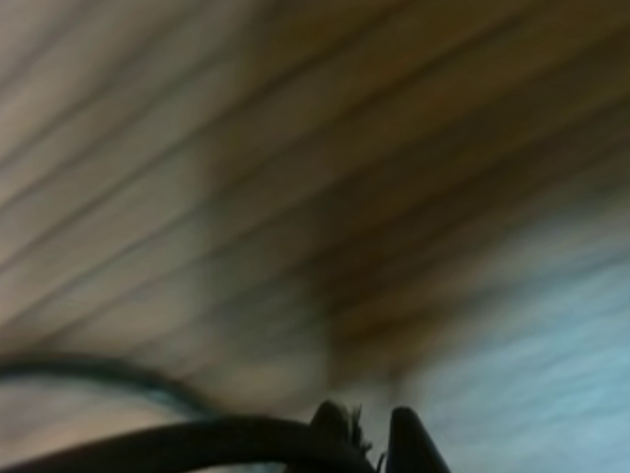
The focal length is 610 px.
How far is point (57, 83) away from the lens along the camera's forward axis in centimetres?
10.2

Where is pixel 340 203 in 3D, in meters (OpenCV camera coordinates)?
(0.004, -0.005, 0.098)

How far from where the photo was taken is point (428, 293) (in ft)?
0.333

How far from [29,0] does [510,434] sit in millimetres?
109

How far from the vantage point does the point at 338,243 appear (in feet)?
0.333

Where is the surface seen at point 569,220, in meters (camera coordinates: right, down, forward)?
(0.039, -0.002, 0.090)

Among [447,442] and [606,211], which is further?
[447,442]

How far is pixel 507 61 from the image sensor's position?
0.271ft

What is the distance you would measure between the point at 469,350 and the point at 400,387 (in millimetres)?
15

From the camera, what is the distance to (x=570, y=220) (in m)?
0.090

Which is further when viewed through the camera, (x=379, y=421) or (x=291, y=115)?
(x=379, y=421)

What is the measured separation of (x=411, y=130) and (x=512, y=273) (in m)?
0.029

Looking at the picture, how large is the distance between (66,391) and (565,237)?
0.338 ft

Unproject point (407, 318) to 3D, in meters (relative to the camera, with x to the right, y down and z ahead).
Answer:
(0.016, 0.014, 0.105)

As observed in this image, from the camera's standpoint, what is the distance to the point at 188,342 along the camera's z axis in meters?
0.119

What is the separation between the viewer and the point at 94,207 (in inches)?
4.35

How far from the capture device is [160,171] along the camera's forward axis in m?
0.104

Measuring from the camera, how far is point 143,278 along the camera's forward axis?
115 millimetres

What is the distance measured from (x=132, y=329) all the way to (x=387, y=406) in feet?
0.165
